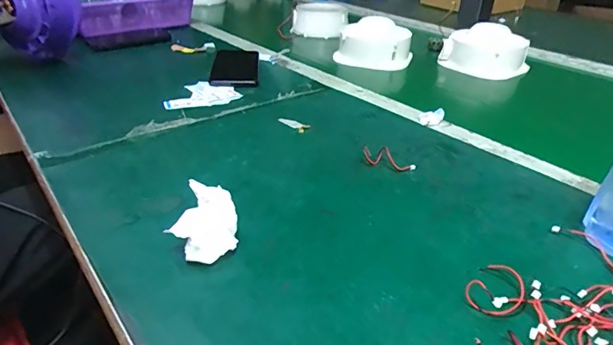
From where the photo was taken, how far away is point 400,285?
11.85 inches

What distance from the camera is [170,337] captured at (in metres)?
0.262

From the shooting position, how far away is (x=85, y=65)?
778 mm

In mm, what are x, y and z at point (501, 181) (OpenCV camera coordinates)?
(197, 9, 426)

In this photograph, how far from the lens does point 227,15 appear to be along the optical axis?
49.43 inches

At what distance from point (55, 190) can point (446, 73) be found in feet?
2.128

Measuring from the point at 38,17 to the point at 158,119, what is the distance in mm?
304

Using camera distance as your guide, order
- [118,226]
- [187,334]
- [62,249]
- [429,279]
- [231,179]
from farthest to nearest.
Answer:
[62,249] → [231,179] → [118,226] → [429,279] → [187,334]

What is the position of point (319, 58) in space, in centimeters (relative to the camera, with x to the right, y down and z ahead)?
(3.0, -25.6, 94.8)

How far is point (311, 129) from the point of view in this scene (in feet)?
1.704

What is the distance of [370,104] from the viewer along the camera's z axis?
59.1 centimetres

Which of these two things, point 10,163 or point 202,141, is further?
point 10,163

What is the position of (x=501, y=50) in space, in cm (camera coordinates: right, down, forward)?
(32.6, -20.4, 70.4)

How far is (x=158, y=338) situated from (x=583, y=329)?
0.269 meters

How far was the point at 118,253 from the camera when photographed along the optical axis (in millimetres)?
323

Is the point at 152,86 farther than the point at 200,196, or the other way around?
the point at 152,86

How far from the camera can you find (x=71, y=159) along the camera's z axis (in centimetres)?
43.3

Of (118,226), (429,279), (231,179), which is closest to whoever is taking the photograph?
(429,279)

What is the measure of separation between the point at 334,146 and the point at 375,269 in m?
0.202

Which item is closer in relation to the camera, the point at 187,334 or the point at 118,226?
the point at 187,334

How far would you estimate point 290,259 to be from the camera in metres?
0.321

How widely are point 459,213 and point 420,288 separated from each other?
0.353 ft

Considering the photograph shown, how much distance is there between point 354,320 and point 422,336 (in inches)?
1.72
